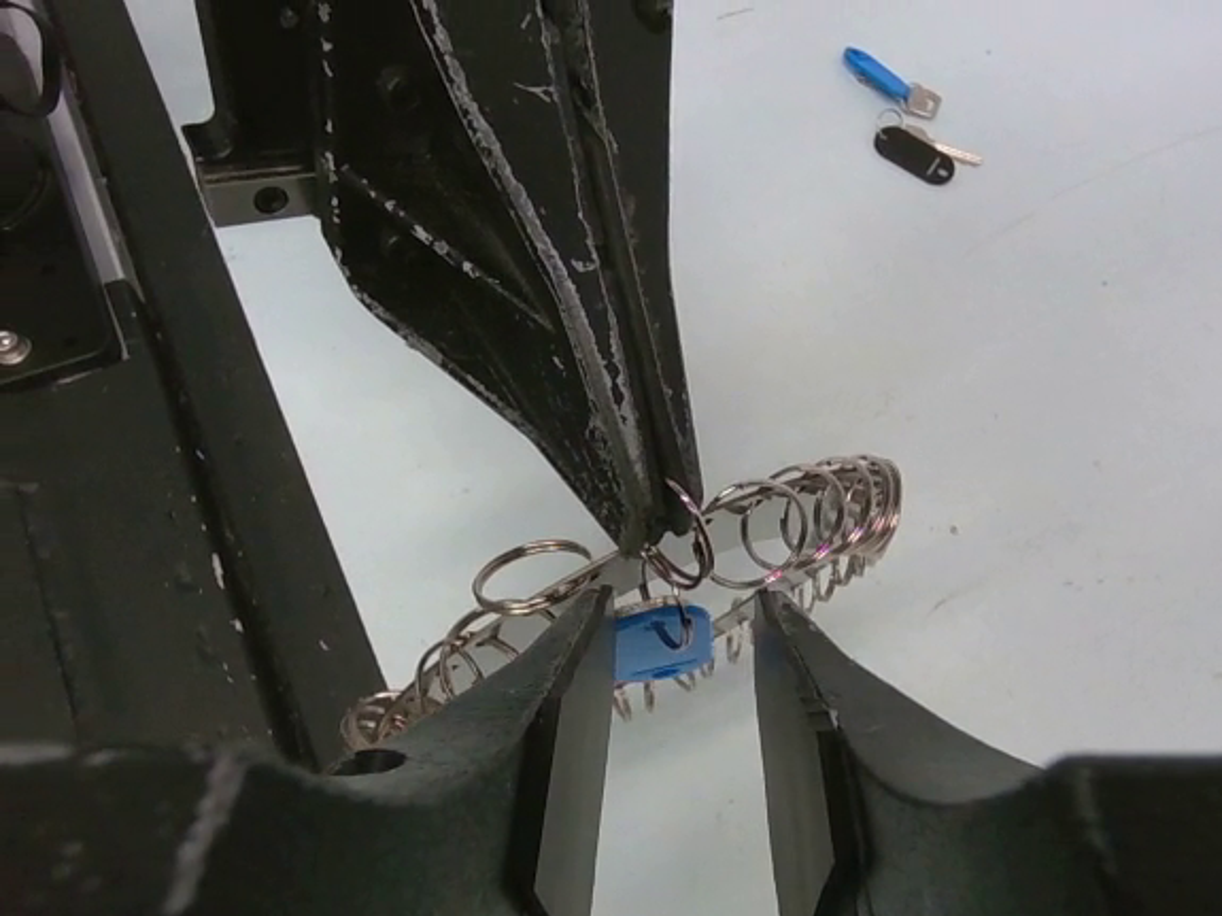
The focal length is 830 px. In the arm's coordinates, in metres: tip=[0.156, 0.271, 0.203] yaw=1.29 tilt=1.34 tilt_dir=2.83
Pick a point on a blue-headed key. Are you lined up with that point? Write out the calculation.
Blue-headed key: pixel (653, 645)
Going straight down, the gripper lands at: (683, 610)
Error right in the picture ≈ -0.005 m
Error up in the picture ≈ -0.006 m
Picture right, in the arm's axes = (cos(yaw), sin(yaw)) = (cos(1.29), sin(1.29)) = (0.277, 0.961)
Picture up, in the arm's axes = (-sin(yaw), cos(yaw)) = (-0.961, 0.277)
Move = error right * picture right + error up * picture up = -0.005 * (0.277, 0.961) + (-0.006) * (-0.961, 0.277) = (0.004, -0.006) m
Goal = tip + move = (0.156, 0.271) + (0.004, -0.006) = (0.160, 0.265) m
Distance to move = sqrt(0.004^2 + (-0.006)^2) = 0.007 m
Lined up (within 0.02 m)? 0.007 < 0.02, so yes
